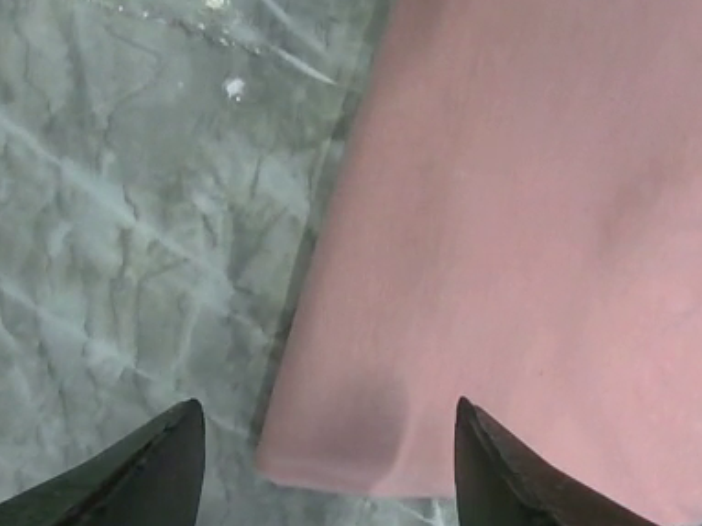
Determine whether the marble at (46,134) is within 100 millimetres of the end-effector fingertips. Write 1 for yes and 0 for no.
1
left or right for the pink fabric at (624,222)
Right
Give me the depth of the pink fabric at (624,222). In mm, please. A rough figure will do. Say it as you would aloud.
One hundred ninety-five millimetres
